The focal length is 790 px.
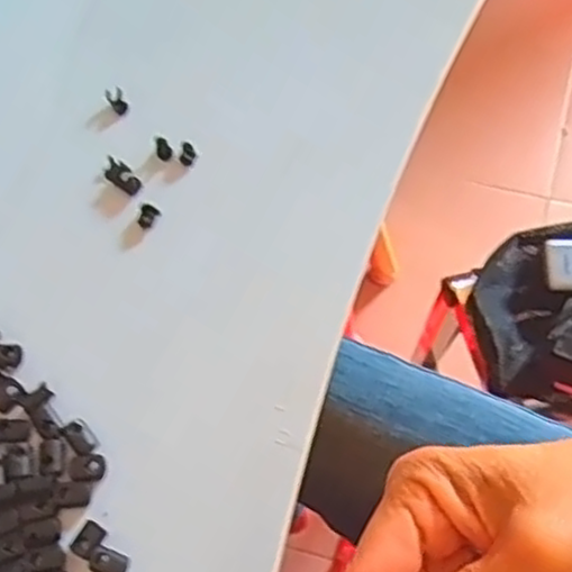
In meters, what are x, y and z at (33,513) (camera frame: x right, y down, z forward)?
(-0.105, 0.094, 0.314)

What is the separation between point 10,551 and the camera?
30.6 centimetres

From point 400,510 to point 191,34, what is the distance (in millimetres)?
432

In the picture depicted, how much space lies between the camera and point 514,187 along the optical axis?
1167mm

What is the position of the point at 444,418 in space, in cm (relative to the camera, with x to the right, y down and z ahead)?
(8.9, 7.6, 44.3)

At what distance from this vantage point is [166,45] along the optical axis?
588mm

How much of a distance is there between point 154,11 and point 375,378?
0.307m

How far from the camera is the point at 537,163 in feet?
3.868

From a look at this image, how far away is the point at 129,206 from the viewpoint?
1.264 ft

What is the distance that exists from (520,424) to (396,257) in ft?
2.193

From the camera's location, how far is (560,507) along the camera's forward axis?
0.239 metres

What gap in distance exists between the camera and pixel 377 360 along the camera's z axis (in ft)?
1.547

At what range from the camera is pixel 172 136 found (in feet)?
1.989

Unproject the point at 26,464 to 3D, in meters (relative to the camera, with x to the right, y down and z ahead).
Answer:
(-0.110, 0.076, 0.324)

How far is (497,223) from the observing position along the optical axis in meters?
1.157
